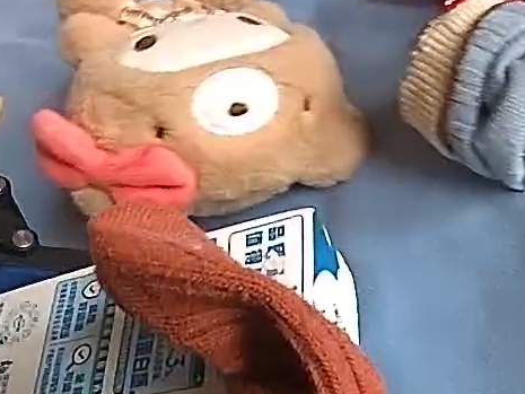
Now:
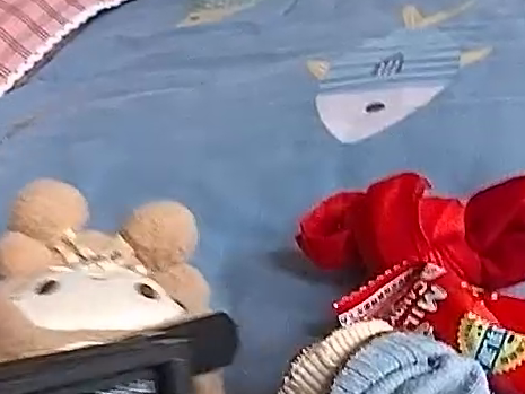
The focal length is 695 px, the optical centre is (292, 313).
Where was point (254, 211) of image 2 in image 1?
out of view
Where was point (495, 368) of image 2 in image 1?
out of view
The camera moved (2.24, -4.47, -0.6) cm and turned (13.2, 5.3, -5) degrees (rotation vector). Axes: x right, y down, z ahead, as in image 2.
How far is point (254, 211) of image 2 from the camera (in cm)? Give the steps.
In image 1: out of view, so can't triangulate
Estimated depth ≈ 33.8 cm
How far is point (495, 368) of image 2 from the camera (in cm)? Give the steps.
In image 1: out of view, so can't triangulate
Estimated depth ≈ 19.4 cm
